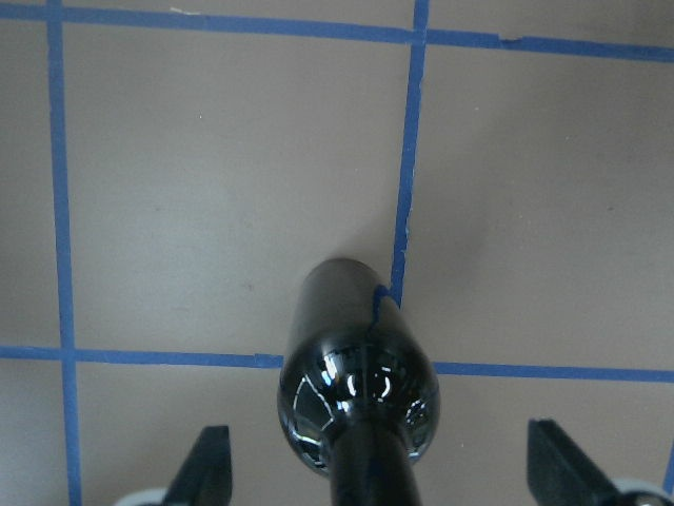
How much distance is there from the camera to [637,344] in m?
0.377

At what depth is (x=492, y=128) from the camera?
341 mm

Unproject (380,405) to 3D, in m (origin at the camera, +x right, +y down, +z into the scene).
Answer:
(0.014, 0.060, 0.188)

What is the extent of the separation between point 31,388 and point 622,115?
1.568 ft

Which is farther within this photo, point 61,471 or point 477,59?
point 61,471

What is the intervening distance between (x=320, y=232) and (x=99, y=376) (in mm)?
200

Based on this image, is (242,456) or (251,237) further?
(242,456)

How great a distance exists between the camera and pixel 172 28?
32.1 cm

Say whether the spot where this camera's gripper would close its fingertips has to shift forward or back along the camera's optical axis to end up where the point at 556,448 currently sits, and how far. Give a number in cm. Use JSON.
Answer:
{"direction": "back", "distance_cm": 3.3}

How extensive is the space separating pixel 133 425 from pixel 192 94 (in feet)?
0.828

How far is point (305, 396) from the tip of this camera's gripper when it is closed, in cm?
4.6

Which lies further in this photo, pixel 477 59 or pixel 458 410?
pixel 458 410

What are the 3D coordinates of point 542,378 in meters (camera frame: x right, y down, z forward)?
(0.156, 0.101, 0.380)

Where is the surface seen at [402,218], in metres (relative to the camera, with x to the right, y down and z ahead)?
(0.043, -0.022, 0.351)

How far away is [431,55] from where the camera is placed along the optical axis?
330 millimetres

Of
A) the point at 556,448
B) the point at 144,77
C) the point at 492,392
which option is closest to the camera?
the point at 556,448

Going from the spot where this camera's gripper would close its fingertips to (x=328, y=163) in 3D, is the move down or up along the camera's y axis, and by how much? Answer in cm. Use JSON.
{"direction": "up", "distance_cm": 12.0}

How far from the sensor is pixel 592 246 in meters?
0.360

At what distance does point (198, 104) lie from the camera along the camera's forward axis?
13.02 inches

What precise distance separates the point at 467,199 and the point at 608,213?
10.6 centimetres

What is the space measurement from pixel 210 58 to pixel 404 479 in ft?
0.936

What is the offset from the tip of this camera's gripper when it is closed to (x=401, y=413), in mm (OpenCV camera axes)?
(12, 4, 31)

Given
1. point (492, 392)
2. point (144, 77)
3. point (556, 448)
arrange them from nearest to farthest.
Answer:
point (556, 448)
point (144, 77)
point (492, 392)

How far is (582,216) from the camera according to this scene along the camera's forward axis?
1.166ft

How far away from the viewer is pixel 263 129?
0.335m

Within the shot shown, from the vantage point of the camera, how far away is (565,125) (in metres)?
0.342

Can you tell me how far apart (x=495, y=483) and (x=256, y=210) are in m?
0.292
